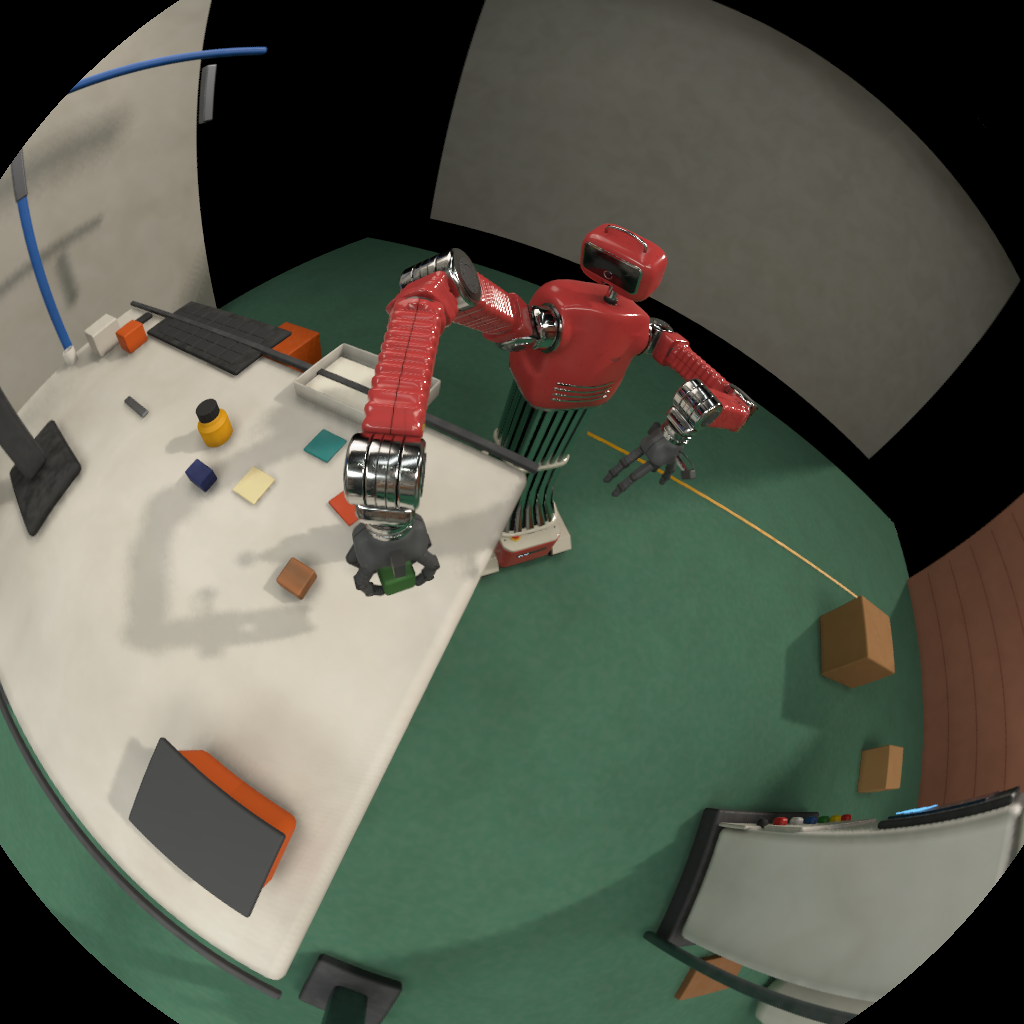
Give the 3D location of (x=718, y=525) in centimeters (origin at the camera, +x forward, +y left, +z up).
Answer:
(220.3, -138.5, -9.1)

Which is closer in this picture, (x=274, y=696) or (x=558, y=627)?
(x=274, y=696)

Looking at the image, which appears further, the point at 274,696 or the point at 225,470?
the point at 225,470

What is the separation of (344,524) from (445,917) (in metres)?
1.54

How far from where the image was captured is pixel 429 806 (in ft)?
3.45

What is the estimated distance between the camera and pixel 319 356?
1.96m

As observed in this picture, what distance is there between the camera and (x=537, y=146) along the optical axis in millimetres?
3180

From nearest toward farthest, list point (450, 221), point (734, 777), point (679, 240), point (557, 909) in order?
1. point (557, 909)
2. point (734, 777)
3. point (679, 240)
4. point (450, 221)

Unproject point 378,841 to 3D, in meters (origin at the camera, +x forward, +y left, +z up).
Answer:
(0.917, 0.498, -1.229)

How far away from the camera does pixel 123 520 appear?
1.749 feet

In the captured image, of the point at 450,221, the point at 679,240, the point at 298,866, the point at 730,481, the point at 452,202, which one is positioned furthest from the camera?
the point at 450,221

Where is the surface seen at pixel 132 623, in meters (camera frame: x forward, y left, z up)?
(0.444, 0.786, -0.231)

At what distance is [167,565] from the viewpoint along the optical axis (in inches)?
21.04

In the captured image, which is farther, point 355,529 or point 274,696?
point 274,696

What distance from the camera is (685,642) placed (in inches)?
66.30

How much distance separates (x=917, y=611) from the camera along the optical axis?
2.48 metres

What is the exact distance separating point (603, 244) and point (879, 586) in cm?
446.2

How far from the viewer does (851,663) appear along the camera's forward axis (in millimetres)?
1532

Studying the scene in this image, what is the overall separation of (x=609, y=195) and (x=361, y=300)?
3602mm

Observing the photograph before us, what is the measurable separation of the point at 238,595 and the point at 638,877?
186.6 centimetres

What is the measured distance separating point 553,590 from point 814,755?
84.61 inches

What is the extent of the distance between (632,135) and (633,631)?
215.08 inches

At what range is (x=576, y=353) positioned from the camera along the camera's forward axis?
34.15 inches
